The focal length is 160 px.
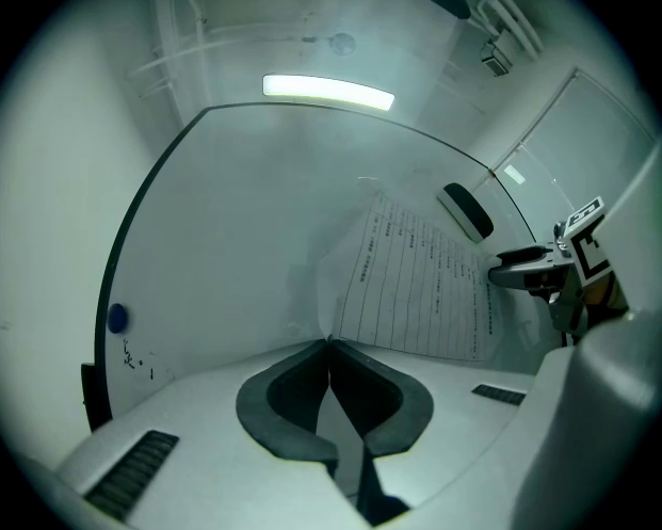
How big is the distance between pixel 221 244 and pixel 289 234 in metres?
0.065

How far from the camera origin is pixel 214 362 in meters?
0.103

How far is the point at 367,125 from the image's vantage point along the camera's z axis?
30.9 cm

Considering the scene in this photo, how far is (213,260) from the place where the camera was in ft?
0.403

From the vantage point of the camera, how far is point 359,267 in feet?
0.500

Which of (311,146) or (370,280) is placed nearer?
(370,280)

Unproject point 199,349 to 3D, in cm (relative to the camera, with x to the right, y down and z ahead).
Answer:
(-10.1, 6.6, 9.6)

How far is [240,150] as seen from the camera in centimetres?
18.3

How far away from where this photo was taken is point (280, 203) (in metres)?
0.160

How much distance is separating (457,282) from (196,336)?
278 mm

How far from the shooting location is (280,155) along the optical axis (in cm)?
19.3

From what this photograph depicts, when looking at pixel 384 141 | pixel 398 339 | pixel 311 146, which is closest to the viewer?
pixel 398 339

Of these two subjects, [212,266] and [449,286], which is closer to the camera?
[212,266]

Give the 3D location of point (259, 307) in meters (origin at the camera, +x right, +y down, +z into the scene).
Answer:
(-0.057, 0.034, 0.119)

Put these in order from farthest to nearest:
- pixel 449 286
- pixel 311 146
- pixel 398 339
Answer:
1. pixel 311 146
2. pixel 449 286
3. pixel 398 339

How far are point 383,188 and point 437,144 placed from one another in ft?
1.488

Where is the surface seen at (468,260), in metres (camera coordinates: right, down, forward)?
(0.200, -0.005, 0.194)

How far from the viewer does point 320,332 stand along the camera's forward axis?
13.0 centimetres

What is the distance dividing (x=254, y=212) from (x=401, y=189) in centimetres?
20.7

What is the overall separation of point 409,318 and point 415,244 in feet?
0.281

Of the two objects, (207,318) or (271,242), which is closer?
(207,318)

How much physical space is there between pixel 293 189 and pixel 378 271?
13.1cm

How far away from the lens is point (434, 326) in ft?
0.490
